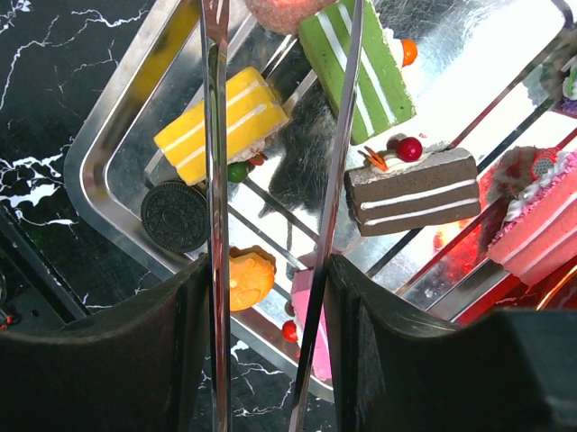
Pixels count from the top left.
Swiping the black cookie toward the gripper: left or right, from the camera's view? Right
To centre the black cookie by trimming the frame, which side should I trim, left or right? Right
